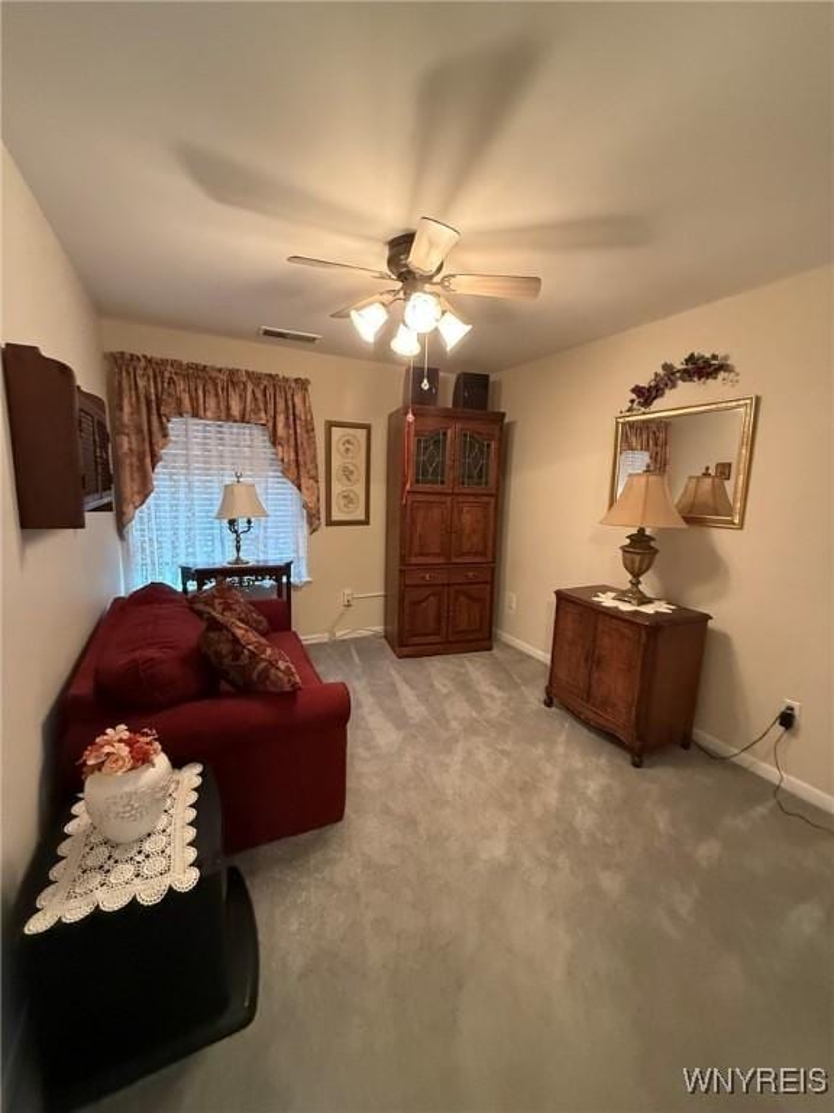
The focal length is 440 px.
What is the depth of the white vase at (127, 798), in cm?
114.8
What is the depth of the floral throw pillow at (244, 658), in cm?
163.4
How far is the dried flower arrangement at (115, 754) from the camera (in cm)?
115.2
